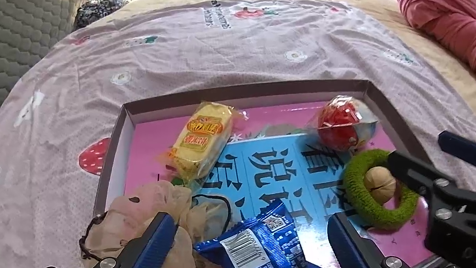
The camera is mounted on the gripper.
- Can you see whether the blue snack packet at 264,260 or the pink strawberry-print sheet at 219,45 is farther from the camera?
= pink strawberry-print sheet
